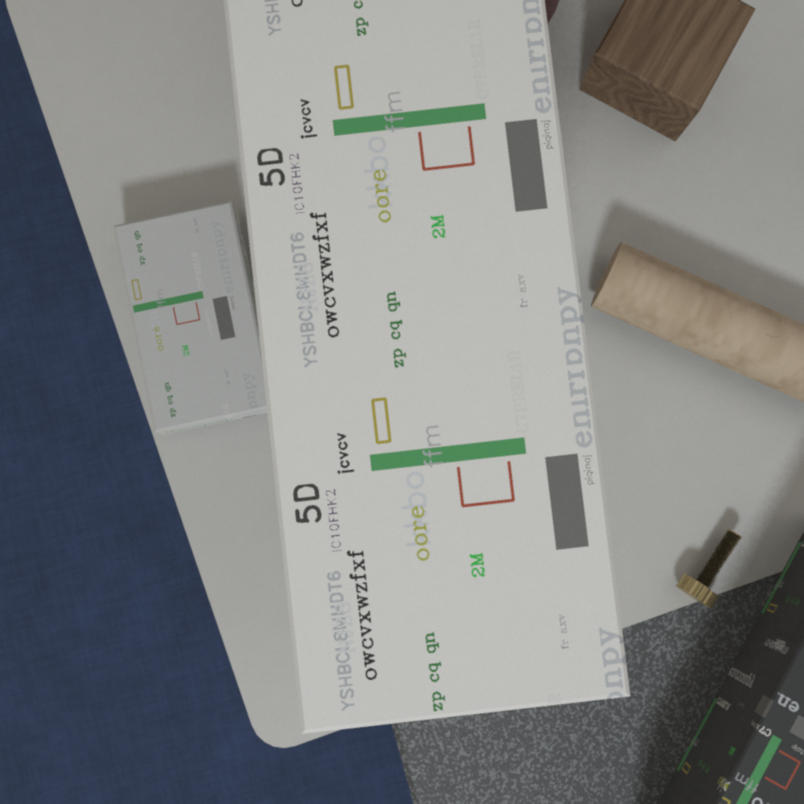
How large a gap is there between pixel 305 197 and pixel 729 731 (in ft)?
0.854

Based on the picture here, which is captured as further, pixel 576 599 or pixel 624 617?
pixel 624 617

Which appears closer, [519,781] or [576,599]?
[576,599]

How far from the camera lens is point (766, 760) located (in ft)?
1.292

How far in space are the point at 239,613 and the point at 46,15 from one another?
0.227 metres

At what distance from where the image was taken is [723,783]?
396mm

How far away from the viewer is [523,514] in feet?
0.769

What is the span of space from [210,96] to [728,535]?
24.1 centimetres

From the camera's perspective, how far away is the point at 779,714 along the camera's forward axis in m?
0.395

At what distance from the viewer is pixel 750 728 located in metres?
0.399

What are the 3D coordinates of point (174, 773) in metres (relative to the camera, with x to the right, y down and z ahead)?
(-0.224, 0.367, 1.268)

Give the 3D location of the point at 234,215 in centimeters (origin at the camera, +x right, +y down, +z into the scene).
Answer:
(-5.8, -6.4, 44.2)

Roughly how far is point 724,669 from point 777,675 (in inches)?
2.06

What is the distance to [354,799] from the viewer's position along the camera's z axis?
4.155 ft

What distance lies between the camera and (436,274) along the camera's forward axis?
0.237 metres

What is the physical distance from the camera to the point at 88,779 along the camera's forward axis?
1268mm

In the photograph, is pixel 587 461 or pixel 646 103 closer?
pixel 587 461

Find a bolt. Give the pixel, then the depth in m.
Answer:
[709,572], 0.444 m
